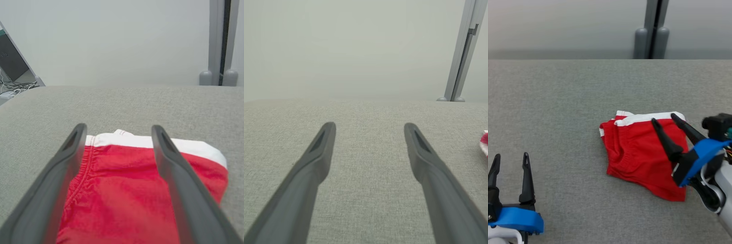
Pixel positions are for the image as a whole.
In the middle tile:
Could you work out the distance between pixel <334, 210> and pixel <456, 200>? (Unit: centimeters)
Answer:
about 15.6 centimeters
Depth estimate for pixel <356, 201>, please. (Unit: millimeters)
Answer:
about 196 millimeters
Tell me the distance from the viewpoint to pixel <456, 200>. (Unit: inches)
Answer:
about 2.4 inches
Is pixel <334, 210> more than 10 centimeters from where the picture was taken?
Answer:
yes
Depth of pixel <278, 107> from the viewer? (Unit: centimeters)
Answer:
about 40.0 centimeters
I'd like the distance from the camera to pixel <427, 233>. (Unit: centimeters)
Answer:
about 16.5 centimeters
